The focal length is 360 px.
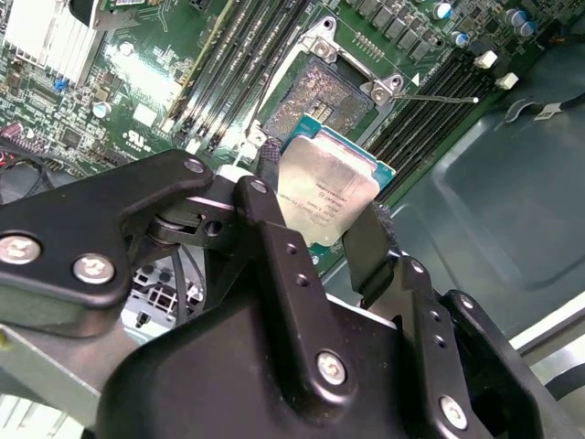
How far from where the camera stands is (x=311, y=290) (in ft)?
0.25

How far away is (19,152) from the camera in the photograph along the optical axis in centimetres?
25.2

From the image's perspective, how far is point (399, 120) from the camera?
0.24m

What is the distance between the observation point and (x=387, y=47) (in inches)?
8.68

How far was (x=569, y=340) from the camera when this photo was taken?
0.14 meters

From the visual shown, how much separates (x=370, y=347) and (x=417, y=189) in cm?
20.6

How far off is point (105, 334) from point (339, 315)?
50mm

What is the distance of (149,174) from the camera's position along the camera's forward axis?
92mm

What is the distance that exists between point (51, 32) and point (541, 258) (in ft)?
0.94

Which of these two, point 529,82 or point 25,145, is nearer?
point 529,82

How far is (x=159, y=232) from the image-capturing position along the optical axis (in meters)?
0.10

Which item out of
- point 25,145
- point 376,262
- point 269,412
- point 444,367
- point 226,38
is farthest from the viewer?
point 25,145

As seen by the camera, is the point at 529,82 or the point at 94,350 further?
the point at 529,82

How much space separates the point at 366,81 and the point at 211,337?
20.8cm

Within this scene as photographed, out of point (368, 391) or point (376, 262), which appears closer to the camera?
point (368, 391)

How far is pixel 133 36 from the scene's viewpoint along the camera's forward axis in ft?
0.72

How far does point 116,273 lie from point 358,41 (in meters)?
0.21

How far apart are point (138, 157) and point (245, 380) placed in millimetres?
236

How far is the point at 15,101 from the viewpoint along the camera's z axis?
239 mm

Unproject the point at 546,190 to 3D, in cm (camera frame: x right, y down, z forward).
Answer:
(12.5, -1.3, 17.6)

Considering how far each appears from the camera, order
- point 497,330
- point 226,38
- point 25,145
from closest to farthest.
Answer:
point 497,330
point 226,38
point 25,145

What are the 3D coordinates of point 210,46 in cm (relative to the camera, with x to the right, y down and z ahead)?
(-4.9, -10.5, 22.0)

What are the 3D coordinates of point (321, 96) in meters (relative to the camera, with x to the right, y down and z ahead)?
(0.020, -0.079, 0.235)
